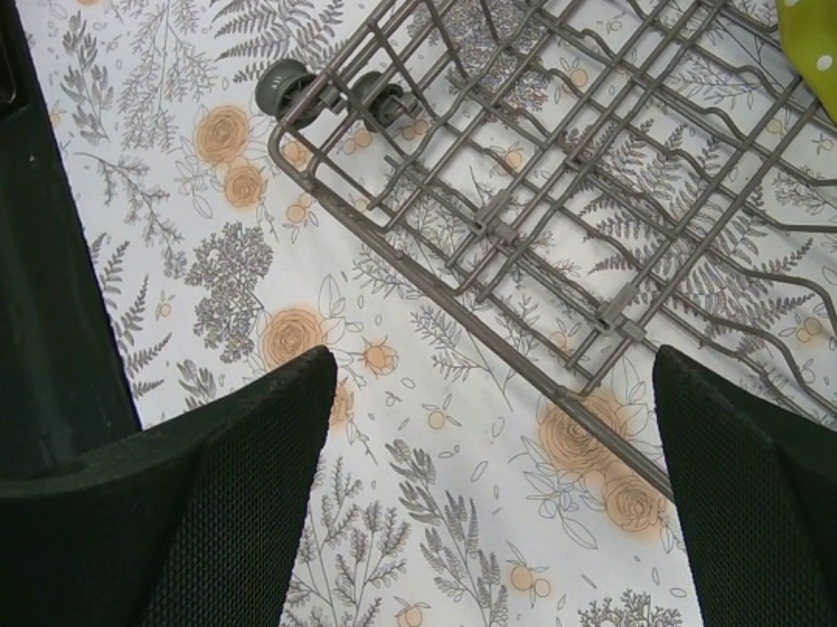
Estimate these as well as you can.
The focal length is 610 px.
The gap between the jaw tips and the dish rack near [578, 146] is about 20.6 centimeters.
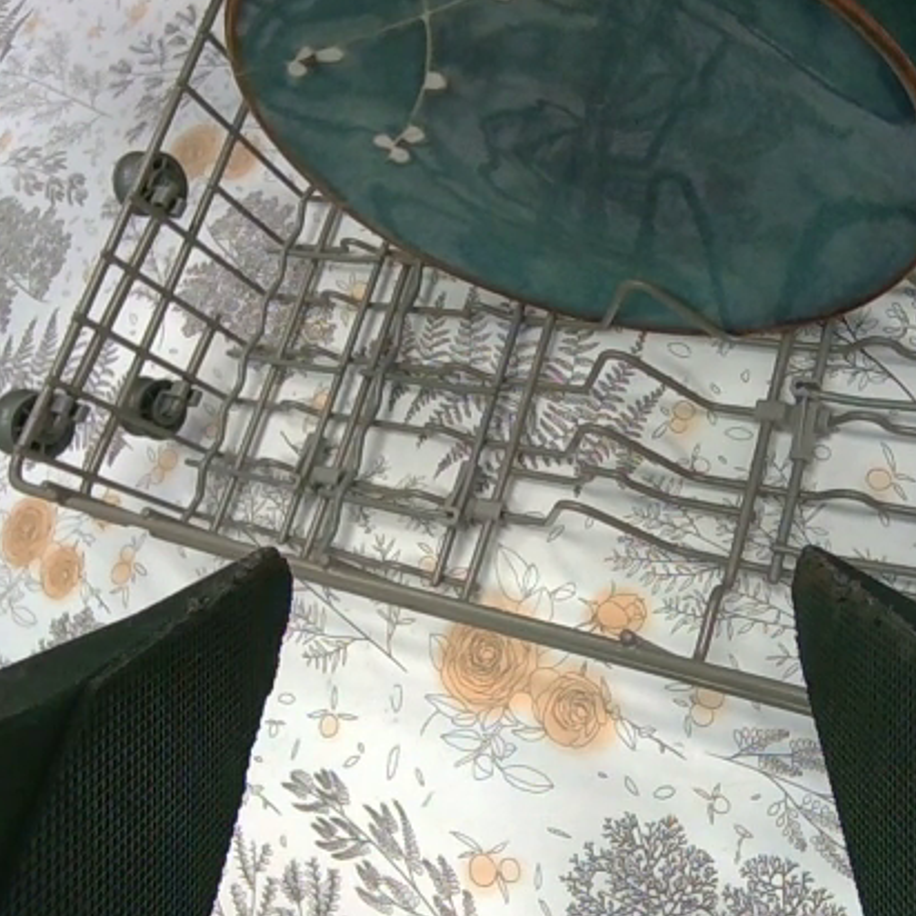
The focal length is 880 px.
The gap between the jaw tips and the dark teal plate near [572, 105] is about 14.4 centimeters.
